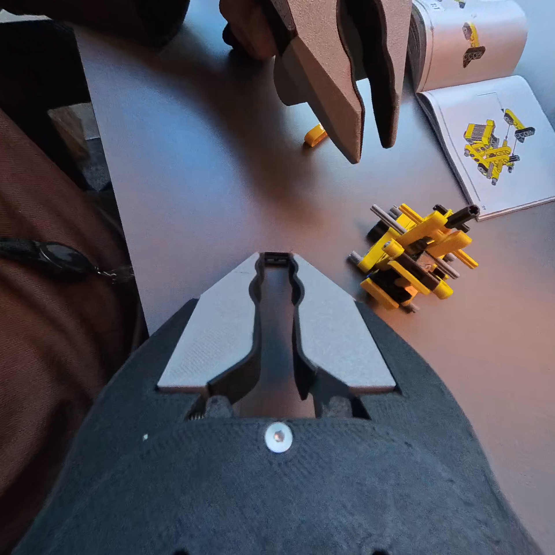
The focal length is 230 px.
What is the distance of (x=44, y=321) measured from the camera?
0.146 m

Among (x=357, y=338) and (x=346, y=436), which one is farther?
(x=357, y=338)

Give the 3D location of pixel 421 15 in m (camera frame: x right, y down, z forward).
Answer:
(0.109, -0.199, 0.176)

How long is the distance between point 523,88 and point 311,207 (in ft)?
0.745

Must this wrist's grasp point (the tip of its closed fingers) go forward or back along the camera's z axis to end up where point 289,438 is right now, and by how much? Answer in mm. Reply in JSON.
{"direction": "back", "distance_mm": 102}

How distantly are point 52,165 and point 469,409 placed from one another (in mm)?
339

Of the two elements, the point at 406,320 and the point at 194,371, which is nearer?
the point at 194,371

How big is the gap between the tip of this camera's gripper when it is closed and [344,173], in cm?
8.4

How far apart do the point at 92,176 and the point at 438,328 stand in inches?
47.12

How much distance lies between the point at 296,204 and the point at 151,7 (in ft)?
0.618

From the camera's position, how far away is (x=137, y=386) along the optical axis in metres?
0.063

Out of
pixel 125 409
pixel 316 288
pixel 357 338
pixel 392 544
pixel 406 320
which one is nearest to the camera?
pixel 392 544

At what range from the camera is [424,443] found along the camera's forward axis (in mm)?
52

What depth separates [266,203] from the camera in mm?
164

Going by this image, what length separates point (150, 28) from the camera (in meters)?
0.178

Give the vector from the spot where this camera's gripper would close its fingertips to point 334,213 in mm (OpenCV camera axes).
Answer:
(42, -32, 14)

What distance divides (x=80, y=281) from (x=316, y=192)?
18.2 cm

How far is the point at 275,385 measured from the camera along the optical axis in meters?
0.138

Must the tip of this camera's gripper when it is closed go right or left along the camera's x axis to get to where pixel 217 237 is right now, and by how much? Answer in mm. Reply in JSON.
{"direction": "left", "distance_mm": 39}

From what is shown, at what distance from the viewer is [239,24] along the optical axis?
0.481 ft

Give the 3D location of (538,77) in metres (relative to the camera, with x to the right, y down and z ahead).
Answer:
(0.242, -0.186, 0.216)

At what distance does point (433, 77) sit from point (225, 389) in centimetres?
27.3

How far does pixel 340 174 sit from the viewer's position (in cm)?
17.4

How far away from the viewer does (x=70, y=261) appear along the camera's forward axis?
0.161m

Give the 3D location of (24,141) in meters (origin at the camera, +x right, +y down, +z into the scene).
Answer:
(-0.179, -0.096, 0.165)

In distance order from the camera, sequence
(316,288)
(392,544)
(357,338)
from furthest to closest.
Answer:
(316,288) > (357,338) > (392,544)

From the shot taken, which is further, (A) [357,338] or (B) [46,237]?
(B) [46,237]
